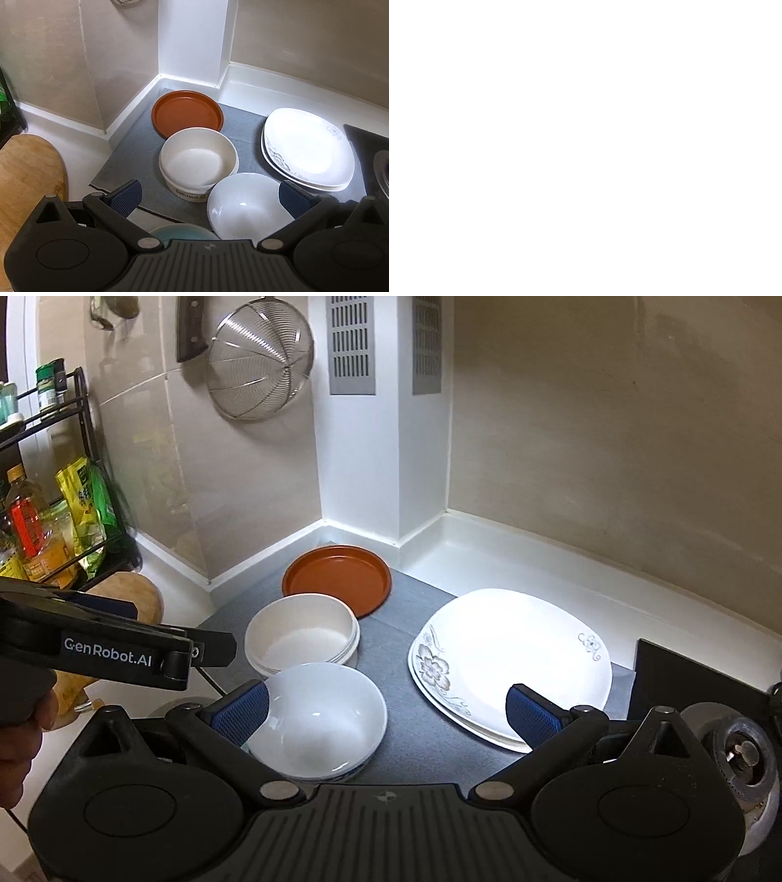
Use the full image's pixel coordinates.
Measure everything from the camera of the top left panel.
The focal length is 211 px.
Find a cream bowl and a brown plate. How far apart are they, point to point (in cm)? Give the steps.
Cream bowl: pixel (198, 162), depth ≈ 35.0 cm
Brown plate: pixel (186, 114), depth ≈ 44.6 cm
Offset across the image ≈ 9.3 cm
Depth offset = 44.6 - 35.0 = 9.6 cm
Total distance = sqrt(offset across the image^2 + depth offset^2) = sqrt(9.3^2 + 9.6^2) = 13.4 cm
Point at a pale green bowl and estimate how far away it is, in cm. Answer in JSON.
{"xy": [183, 232], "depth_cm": 22.3}
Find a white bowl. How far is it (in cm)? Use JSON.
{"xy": [246, 205], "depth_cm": 29.3}
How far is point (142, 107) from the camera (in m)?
0.42
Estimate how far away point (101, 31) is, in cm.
24.4
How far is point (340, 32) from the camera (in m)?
0.44
